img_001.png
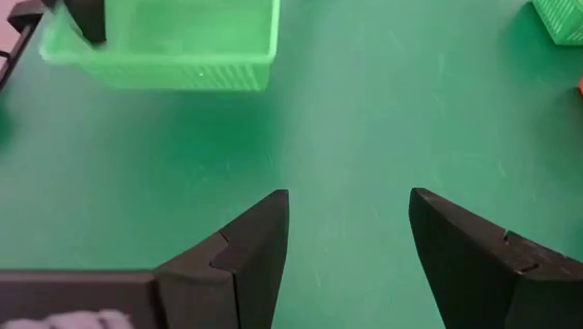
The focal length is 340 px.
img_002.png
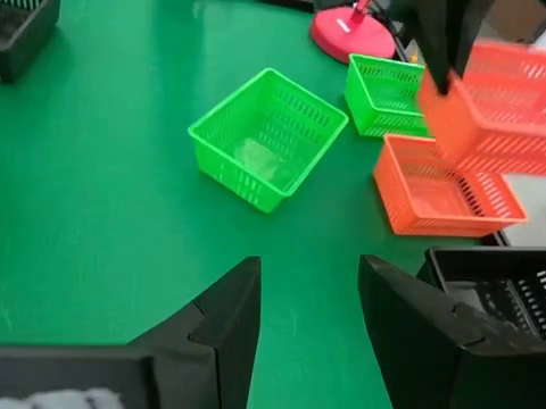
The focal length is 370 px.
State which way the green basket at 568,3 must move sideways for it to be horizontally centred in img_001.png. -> left
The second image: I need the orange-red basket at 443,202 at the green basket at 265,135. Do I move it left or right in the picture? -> left
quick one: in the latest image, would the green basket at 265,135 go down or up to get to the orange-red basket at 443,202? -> down
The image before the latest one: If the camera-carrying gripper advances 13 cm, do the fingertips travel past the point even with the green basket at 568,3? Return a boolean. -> false
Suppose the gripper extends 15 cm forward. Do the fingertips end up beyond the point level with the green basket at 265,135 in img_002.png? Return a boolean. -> false
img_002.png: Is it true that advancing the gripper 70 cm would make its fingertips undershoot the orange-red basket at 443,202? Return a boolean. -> false
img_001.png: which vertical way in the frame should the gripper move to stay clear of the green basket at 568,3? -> down
